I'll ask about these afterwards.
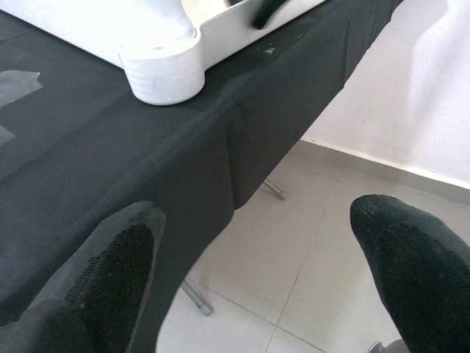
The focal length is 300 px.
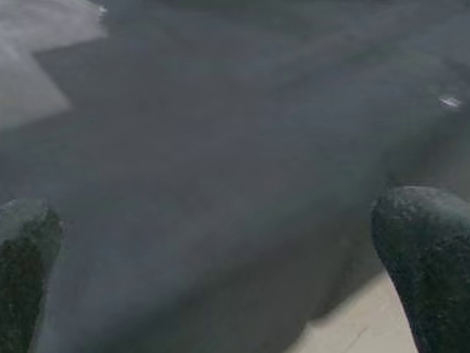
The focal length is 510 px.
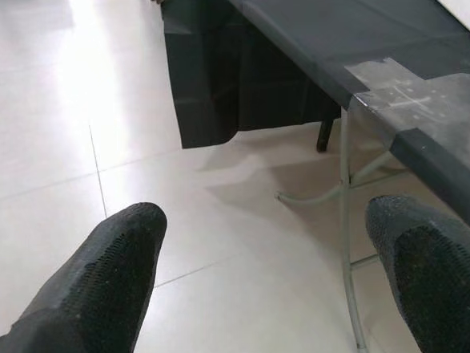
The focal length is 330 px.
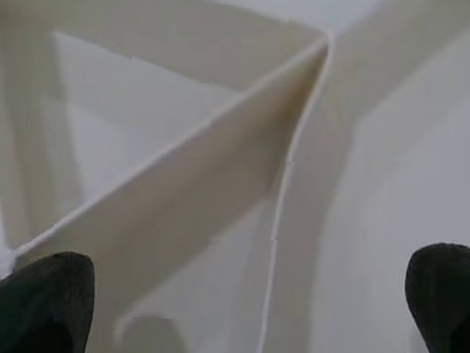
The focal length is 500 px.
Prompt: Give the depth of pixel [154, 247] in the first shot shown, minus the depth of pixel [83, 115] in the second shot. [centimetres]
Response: -16.4 centimetres

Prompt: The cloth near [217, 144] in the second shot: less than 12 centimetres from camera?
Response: Nope

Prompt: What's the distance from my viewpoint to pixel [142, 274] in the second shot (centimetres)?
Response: 20.5 centimetres

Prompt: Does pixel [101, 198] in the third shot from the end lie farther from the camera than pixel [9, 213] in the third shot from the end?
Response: Yep

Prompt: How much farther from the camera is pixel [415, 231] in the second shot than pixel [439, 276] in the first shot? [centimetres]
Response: 2.7 centimetres

